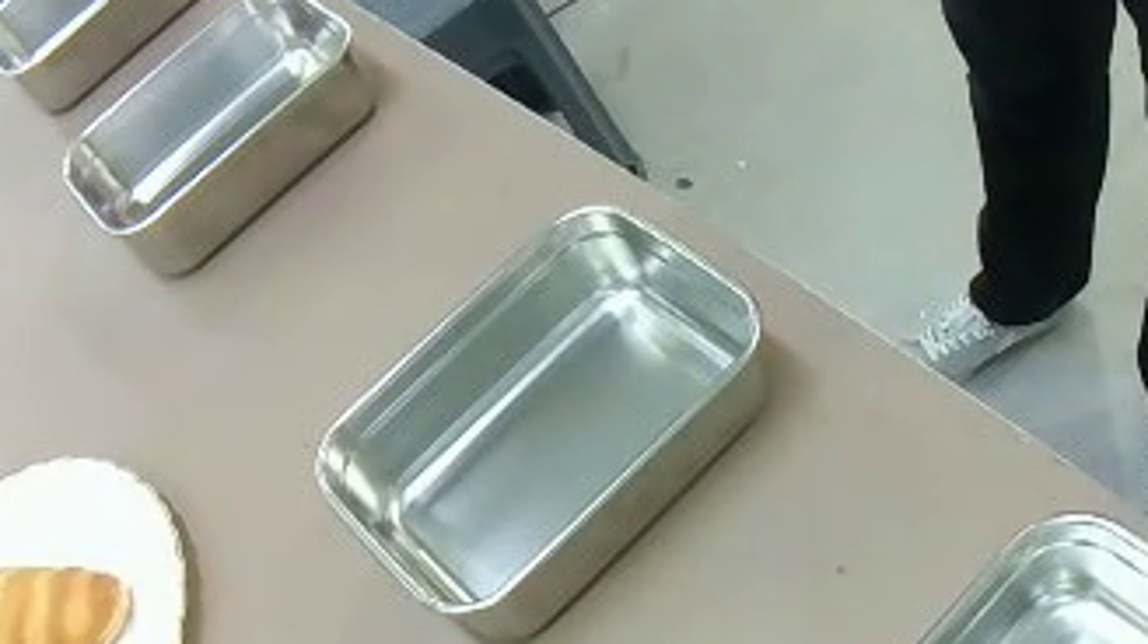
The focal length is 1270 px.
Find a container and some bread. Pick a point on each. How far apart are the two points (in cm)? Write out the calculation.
Container: pixel (509, 456), depth ≈ 57.8 cm
Bread: pixel (19, 631), depth ≈ 56.6 cm
Difference in the image plane ≈ 26.6 cm
Depth difference = 57.8 - 56.6 = 1.2 cm
Straight-line distance = √(difference in the image plane² + depth difference²) = √(26.6² + 1.2²) = 26.6 cm
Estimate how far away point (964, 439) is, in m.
0.52
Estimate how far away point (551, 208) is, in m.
0.65
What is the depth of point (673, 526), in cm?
53.8
